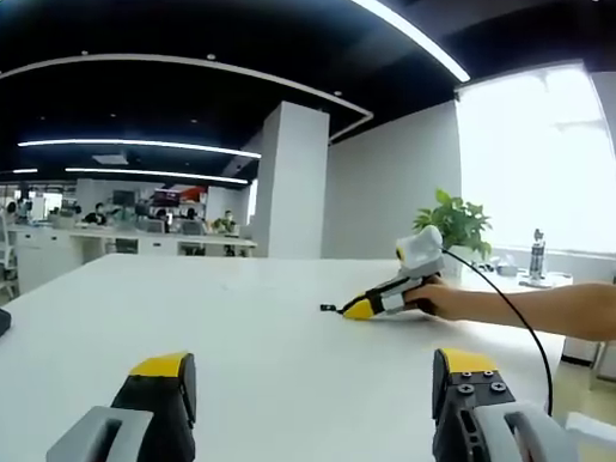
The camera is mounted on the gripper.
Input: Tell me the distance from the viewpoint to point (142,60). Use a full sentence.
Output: The image puts point (142,60) at a depth of 1.927 m.
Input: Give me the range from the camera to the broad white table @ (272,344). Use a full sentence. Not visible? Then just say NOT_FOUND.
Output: From where the picture was taken, the broad white table @ (272,344) is about 0.294 m away.
